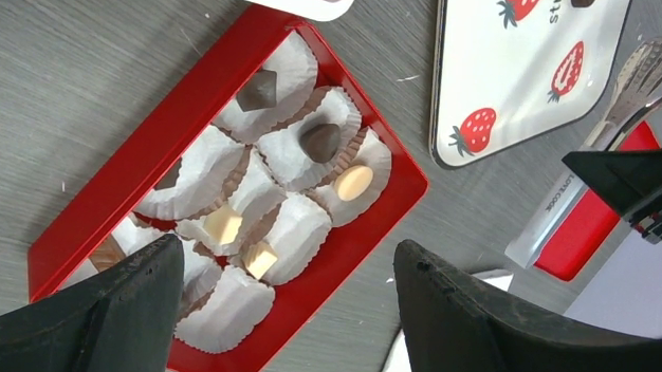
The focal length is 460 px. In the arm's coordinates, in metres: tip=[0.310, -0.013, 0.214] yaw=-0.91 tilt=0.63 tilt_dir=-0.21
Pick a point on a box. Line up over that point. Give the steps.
Box: at (184, 113)
Spot straight below the gripper: (145, 93)
Gap right in the picture ≈ 0.014 m
Gap up in the picture ≈ -0.006 m
Picture right, in the arm's axes = (cos(yaw), sin(yaw)) = (cos(-0.91), sin(-0.91)) = (0.614, -0.790)
Picture up, in the arm's axes = (-sin(yaw), cos(yaw)) = (0.790, 0.614)
Move = gap right × picture right + gap up × picture up = 0.014 × (0.614, -0.790) + (-0.006) × (0.790, 0.614) = (0.004, -0.015) m
Target = tip + move = (0.310, -0.013) + (0.004, -0.015) = (0.314, -0.028) m
Distance to move = √(0.004² + (-0.015)²) = 0.016 m
Lined up to begin with (within 0.02 m)? 0.016 < 0.02, so yes
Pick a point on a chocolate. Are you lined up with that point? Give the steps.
Chocolate: at (318, 142)
Spot straight below the gripper: (145, 93)
Gap right in the picture ≈ 0.124 m
Gap up in the picture ≈ -0.053 m
Picture right, in the arm's axes = (cos(yaw), sin(yaw)) = (cos(-0.91), sin(-0.91)) = (0.614, -0.790)
Picture up, in the arm's axes = (-sin(yaw), cos(yaw)) = (0.790, 0.614)
Move = gap right × picture right + gap up × picture up = 0.124 × (0.614, -0.790) + (-0.053) × (0.790, 0.614) = (0.034, -0.131) m
Target = tip + move = (0.310, -0.013) + (0.034, -0.131) = (0.344, -0.144) m
Distance to move = √(0.034² + (-0.131)²) = 0.135 m
Lined up (within 0.02 m)? 0.135 ≥ 0.02, so no
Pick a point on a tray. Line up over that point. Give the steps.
Tray: at (527, 47)
Spot straight below the gripper: (145, 93)
Gap right in the picture ≈ 0.372 m
Gap up in the picture ≈ -0.003 m
Picture right, in the arm's axes = (cos(yaw), sin(yaw)) = (cos(-0.91), sin(-0.91)) = (0.614, -0.790)
Picture up, in the arm's axes = (-sin(yaw), cos(yaw)) = (0.790, 0.614)
Move = gap right × picture right + gap up × picture up = 0.372 × (0.614, -0.790) + (-0.003) × (0.790, 0.614) = (0.226, -0.296) m
Target = tip + move = (0.310, -0.013) + (0.226, -0.296) = (0.536, -0.309) m
Distance to move = √(0.226² + (-0.296)²) = 0.372 m
Lined up to begin with (within 0.02 m)? 0.372 ≥ 0.02, so no
